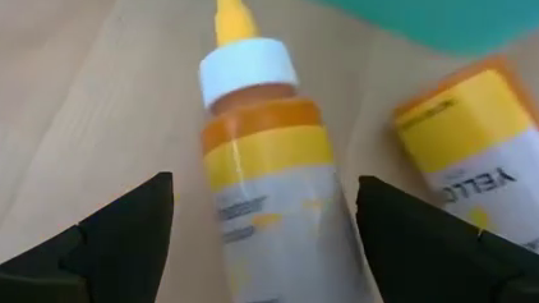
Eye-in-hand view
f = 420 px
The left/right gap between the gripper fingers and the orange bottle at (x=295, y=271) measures 0.2in to the right.
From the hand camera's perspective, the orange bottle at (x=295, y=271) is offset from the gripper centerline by 0.2in down.
